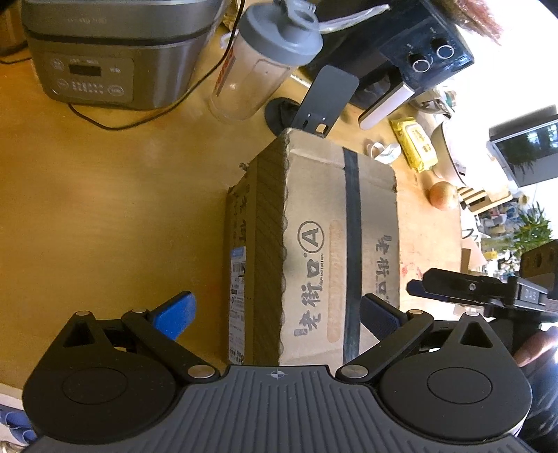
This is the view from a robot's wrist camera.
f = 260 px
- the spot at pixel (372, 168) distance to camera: 8.9 in.
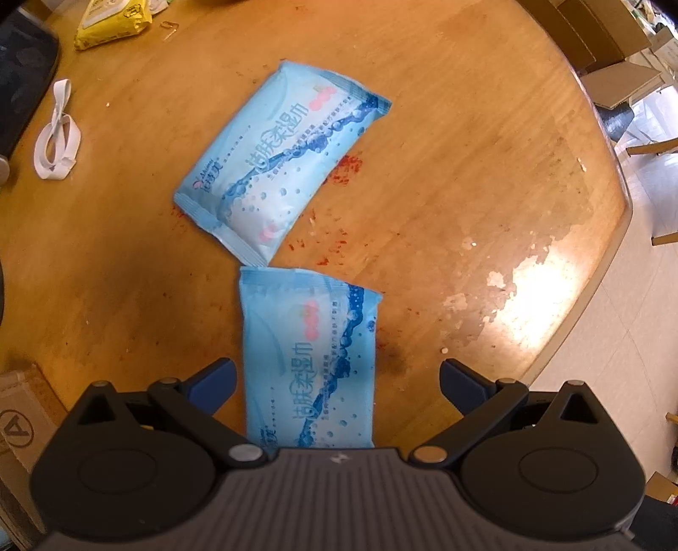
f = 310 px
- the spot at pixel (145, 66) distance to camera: 7.2 in.
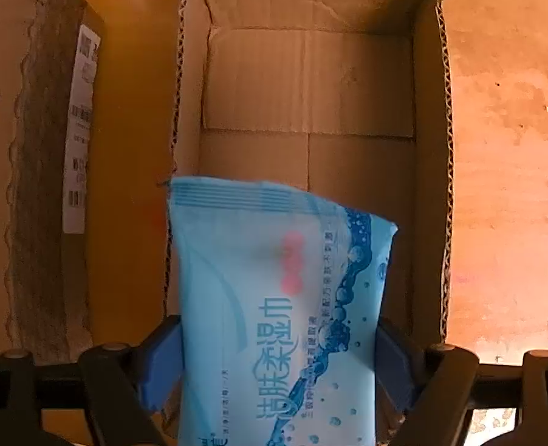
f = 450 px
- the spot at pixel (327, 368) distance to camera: 5.3 in.
